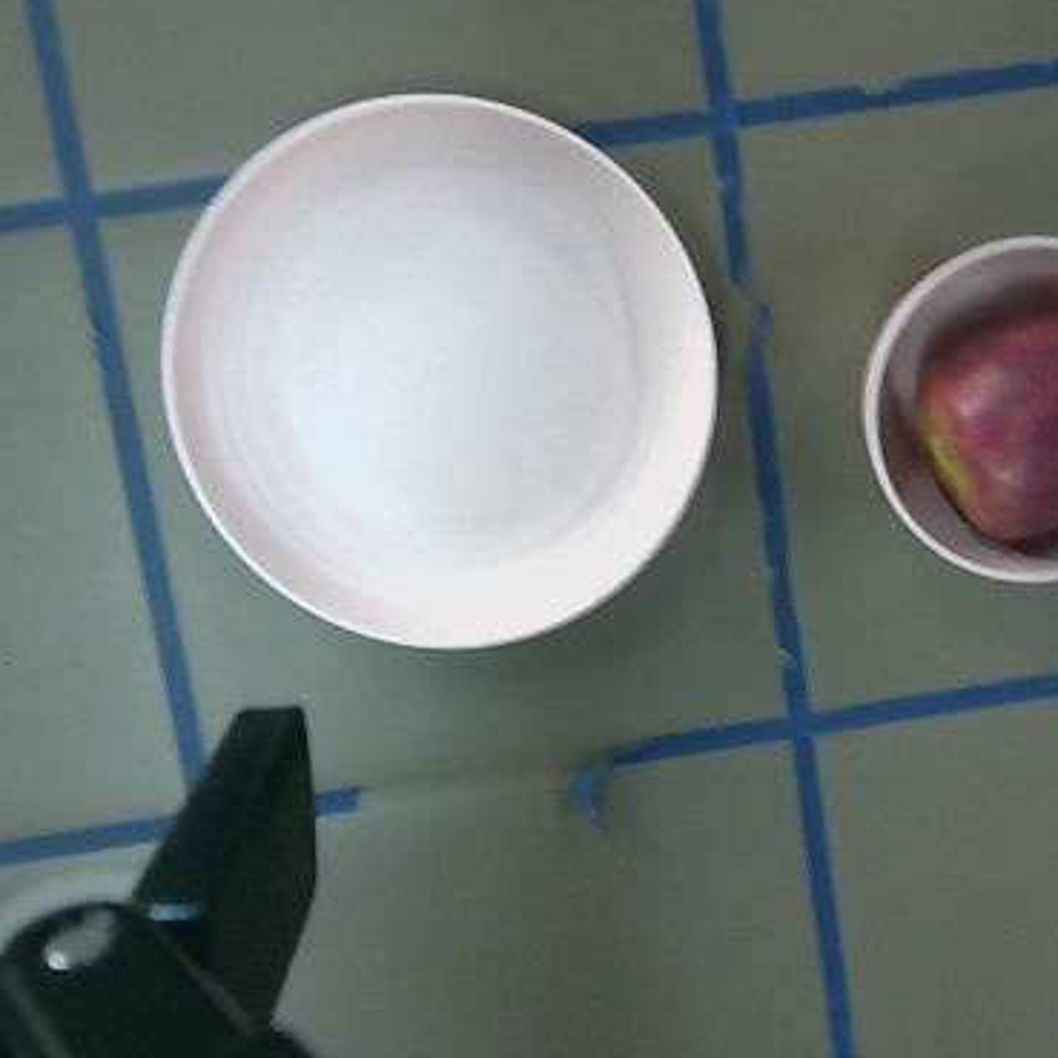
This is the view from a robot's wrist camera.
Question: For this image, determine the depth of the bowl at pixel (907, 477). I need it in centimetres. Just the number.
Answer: 48.5

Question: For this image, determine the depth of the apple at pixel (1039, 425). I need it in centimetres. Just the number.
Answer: 45.1

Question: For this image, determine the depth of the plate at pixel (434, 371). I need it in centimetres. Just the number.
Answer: 49.9

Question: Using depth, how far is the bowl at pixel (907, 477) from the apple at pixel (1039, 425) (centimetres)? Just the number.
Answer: 5.4

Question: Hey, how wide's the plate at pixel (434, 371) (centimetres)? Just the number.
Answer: 19.7

